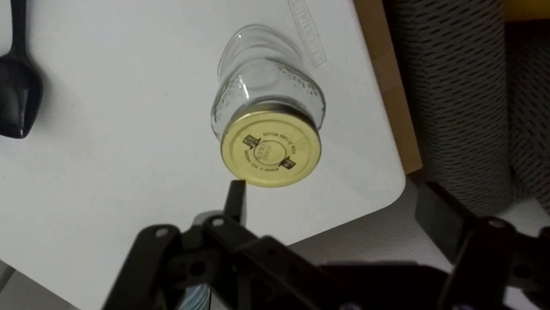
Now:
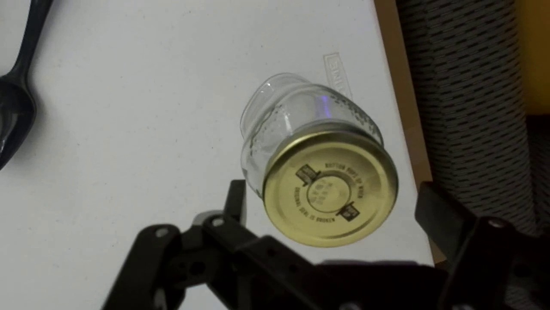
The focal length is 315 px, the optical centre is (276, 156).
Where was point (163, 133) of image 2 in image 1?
[153, 89]
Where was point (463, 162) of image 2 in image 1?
[438, 81]
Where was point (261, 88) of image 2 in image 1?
[233, 39]
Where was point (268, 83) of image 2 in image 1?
[239, 35]
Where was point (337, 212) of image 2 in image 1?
[279, 164]
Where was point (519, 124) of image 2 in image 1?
[496, 38]
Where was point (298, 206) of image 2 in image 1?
[249, 162]
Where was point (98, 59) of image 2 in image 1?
[81, 28]
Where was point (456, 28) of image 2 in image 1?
out of view
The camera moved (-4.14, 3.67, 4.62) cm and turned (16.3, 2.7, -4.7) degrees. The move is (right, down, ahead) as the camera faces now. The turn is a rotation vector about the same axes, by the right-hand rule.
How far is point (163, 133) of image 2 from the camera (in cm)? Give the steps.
In image 1: (153, 89)
Lens distortion: small
With the camera's turn undone = (153, 89) rotated by (-16.3, -2.7, 4.7) degrees = (141, 169)
Parallax in y = 169 - 133 = 36 px
Pixels from centre = 169 - 156 = 13 px
Depth = (focal length · move down - pixels from centre · move ahead) / parallax = (315 · 3.67 - 13 · 4.62) / 36 = (1156.05 - 60.06) / 36 = 1095.99 / 36 = 30.4 cm
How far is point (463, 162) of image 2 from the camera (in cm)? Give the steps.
In image 1: (438, 81)
Lens distortion: small
With the camera's turn undone = (438, 81) rotated by (-16.3, -2.7, 4.7) degrees = (418, 185)
Parallax in x = 418 - 463 = -45 px
Pixels from centre = 418 - 276 = 142 px
Depth = (focal length · move right - pixels from centre · move ahead) / parallax = (315 · (-4.14) - 142 · 4.62) / (-45) = (-1304.1 - 656.04) / (-45) = -1960.14 / (-45) = 43.6 cm
